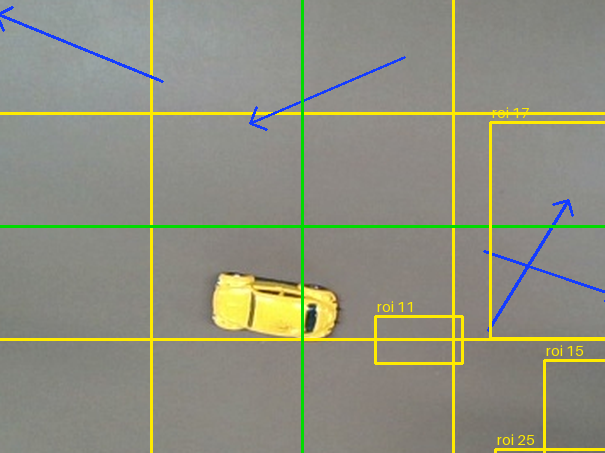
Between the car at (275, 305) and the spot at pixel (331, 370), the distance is 3.5 inches.
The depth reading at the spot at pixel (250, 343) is 22.3 inches.
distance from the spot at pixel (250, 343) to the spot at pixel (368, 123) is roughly 8.6 inches
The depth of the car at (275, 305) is 20.5 inches.
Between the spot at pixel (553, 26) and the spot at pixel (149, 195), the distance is 14.4 inches.
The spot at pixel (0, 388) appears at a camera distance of 23.6 inches.
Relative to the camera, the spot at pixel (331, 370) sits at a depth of 22.1 inches.
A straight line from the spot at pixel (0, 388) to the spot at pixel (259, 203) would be 11.8 inches long.
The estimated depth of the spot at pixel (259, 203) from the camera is 21.7 inches.
